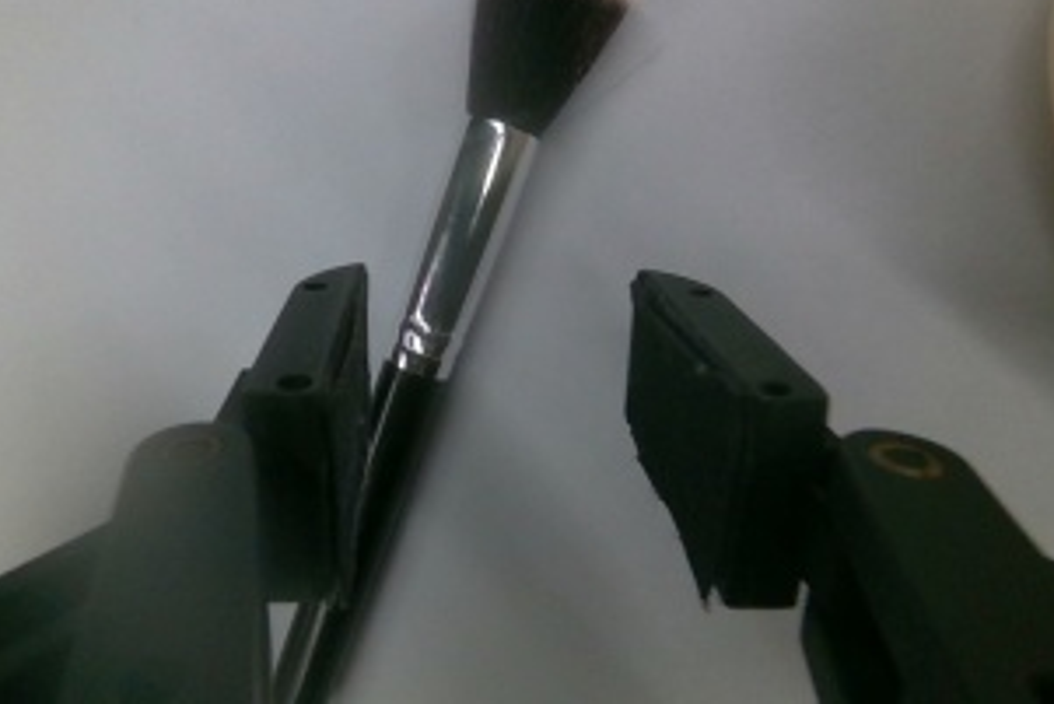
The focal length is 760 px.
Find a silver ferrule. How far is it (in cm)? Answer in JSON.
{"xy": [498, 148], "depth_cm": 12.9}
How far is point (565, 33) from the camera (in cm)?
12.3
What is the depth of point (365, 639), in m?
0.15
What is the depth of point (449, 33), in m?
0.14
